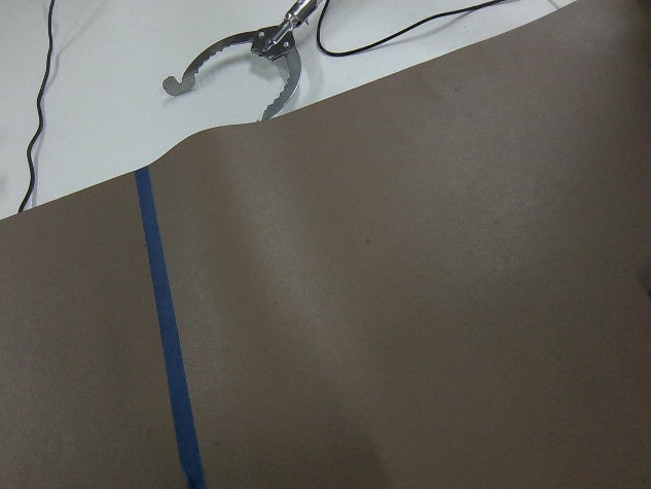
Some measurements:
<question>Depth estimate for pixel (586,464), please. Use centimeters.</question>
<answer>20 cm</answer>
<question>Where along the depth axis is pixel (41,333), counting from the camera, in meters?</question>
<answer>0.28 m</answer>
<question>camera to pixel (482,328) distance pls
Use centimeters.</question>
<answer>24 cm</answer>
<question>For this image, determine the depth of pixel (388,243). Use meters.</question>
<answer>0.27 m</answer>
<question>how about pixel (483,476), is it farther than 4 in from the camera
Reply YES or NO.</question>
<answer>YES</answer>
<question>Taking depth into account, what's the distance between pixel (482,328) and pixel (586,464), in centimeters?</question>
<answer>7 cm</answer>
